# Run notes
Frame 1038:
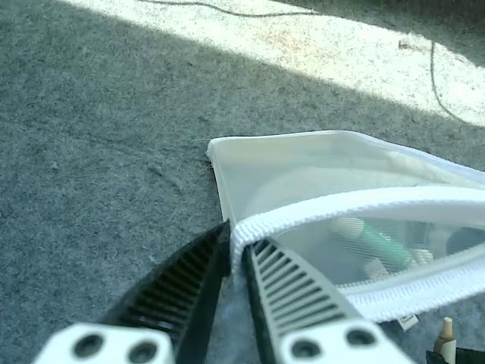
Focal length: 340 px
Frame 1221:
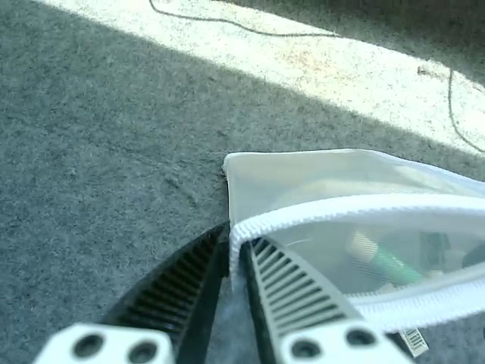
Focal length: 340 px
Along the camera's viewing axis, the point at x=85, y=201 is 298 mm out.
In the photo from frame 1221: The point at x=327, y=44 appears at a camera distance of 335 mm.
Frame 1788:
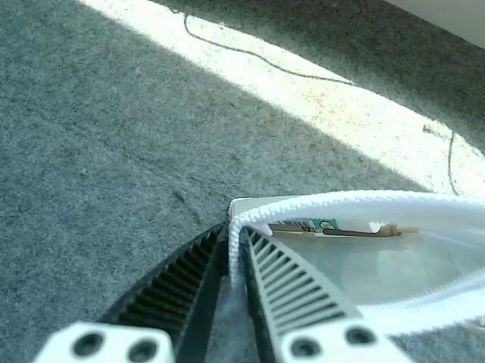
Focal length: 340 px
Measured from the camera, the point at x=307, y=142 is 344 mm away.
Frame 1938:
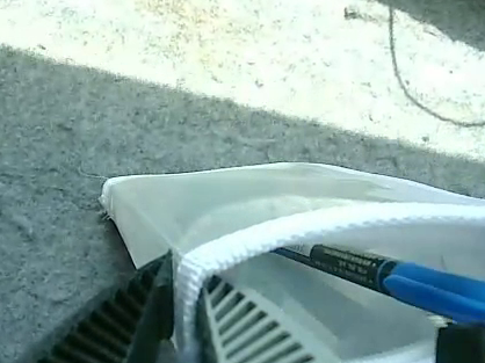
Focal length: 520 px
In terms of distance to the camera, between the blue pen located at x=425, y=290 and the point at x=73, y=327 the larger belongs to the blue pen located at x=425, y=290.
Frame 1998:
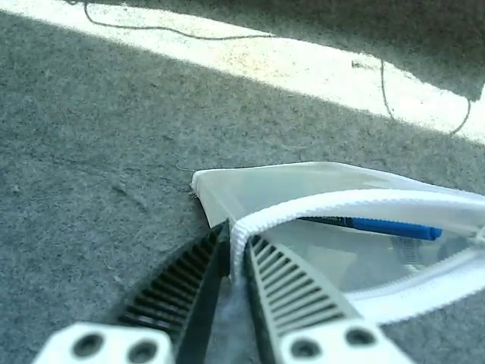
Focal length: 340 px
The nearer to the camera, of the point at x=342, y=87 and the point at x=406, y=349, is the point at x=406, y=349.
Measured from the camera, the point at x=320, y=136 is 336 mm away.
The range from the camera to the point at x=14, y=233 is 290 mm.
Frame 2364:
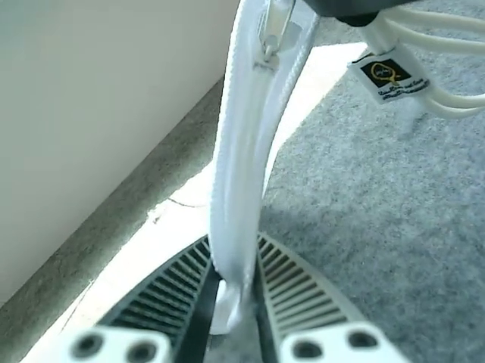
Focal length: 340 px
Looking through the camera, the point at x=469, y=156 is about 241 mm away.
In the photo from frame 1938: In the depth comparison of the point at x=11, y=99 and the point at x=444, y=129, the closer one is the point at x=11, y=99.
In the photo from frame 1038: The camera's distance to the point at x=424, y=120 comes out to 319 mm.
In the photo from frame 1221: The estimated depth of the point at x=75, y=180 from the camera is 301 mm.
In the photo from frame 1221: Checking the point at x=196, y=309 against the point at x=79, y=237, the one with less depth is the point at x=196, y=309.
